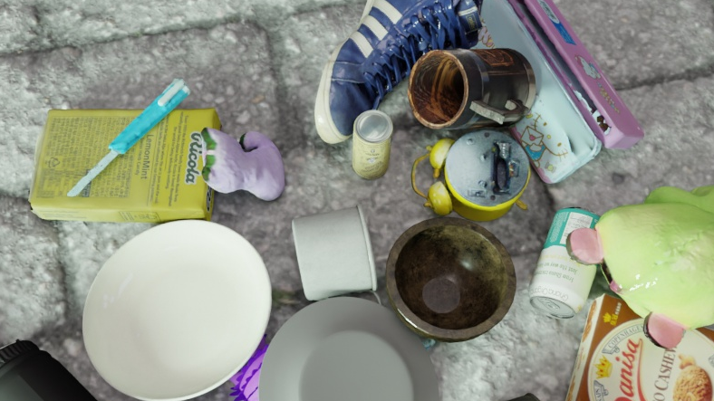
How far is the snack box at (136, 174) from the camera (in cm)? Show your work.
Endpoints: (30, 190), (212, 190)
Physical size: about 18.4 cm
Size in pixels = 212 - 30 = 182 px
Focal length: about 830 px
Depth = focal length * physical size / size in pixels = 830 * 18.4 / 182 = 83.9 cm
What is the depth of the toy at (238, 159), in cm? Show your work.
Endpoints: (201, 172), (284, 173)
Physical size: about 8.3 cm
Size in pixels = sqrt((284 - 201)^2 + (173 - 172)^2) = 83 px
Depth = focal length * physical size / size in pixels = 830 * 8.3 / 83 = 83.0 cm
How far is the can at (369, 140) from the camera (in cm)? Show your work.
Endpoints: (375, 109), (366, 179)
Physical size: about 7.1 cm
Size in pixels = sqrt((375 - 366)^2 + (179 - 109)^2) = 71 px
Depth = focal length * physical size / size in pixels = 830 * 7.1 / 71 = 83.0 cm
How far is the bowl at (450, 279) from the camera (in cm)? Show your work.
Endpoints: (385, 279), (516, 279)
Physical size: about 12.4 cm
Size in pixels = 516 - 385 = 131 px
Depth = focal length * physical size / size in pixels = 830 * 12.4 / 131 = 78.6 cm
